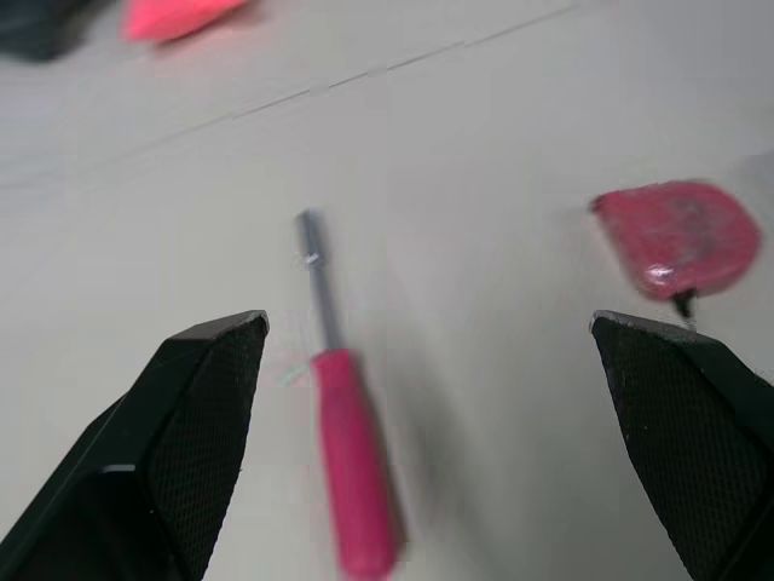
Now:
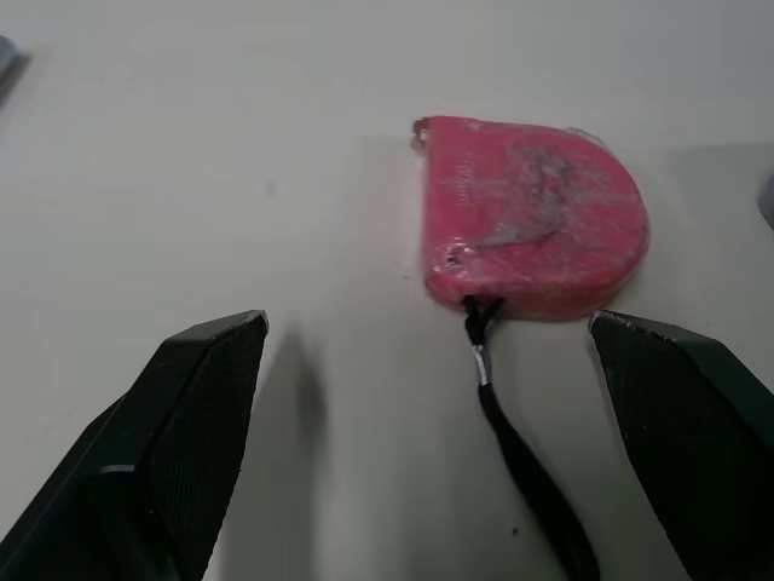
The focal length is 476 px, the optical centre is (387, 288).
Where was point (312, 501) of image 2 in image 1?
hidden
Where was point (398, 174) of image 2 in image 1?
[585, 231]
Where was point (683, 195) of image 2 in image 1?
[760, 191]
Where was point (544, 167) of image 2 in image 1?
[685, 208]
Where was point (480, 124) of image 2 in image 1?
[635, 191]
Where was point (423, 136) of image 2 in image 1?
[593, 203]
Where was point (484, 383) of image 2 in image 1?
hidden
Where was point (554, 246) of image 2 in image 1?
[714, 255]
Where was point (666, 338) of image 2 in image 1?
on the gripper
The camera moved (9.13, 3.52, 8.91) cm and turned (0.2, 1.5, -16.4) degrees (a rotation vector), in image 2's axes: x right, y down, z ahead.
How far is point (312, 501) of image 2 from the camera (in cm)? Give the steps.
Same point in image 1: hidden, so can't triangulate
Depth by eye ≈ 9.4 cm
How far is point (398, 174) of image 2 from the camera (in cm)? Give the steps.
Same point in image 1: (585, 231)
Lens distortion: small
Without the rotation = (585, 231) rotated by (-0.2, -1.5, 16.4) degrees = (578, 289)
Shift in x = 578 − 398 = 180 px
Pixels from centre = 578 − 387 = 191 px
Depth = (focal length × move right − pixels from centre × move ahead) / shift = (476 × 9.13 − 191 × 8.91) / 180 = (4345.88 − 1701.81) / 180 = 2644.07 / 180 = 14.7 cm
